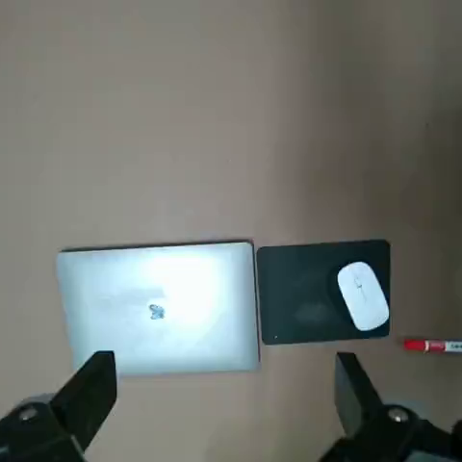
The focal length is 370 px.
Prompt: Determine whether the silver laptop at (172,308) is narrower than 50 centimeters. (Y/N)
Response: Y

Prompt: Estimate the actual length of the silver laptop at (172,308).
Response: Around 30.2 centimeters, longest side.

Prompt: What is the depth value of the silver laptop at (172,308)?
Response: I'd say 58.9 centimeters.

